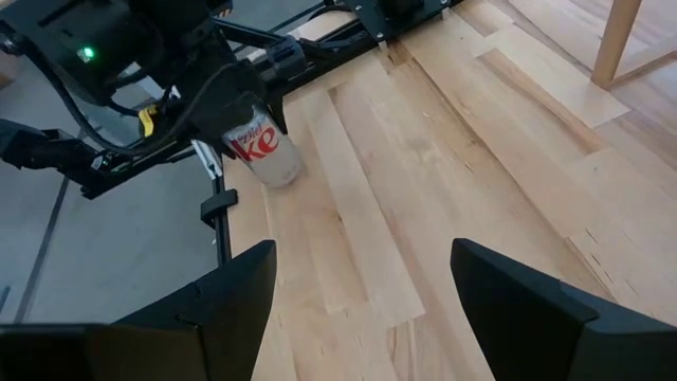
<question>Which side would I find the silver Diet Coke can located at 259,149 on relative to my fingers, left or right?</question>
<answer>Left.</answer>
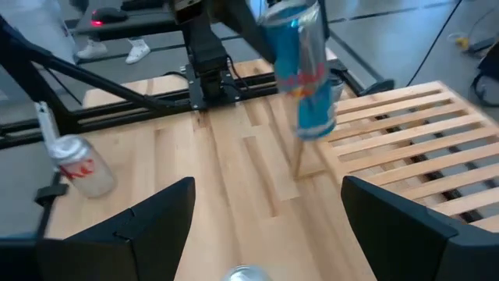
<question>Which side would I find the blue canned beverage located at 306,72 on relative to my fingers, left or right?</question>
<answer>Right.</answer>
